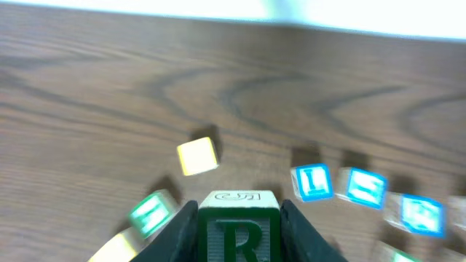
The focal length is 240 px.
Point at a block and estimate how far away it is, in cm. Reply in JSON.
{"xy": [238, 228], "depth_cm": 7.6}
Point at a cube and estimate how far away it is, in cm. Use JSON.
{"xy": [311, 180], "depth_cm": 22.5}
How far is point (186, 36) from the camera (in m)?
0.290
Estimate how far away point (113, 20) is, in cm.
29.8
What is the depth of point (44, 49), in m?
0.295
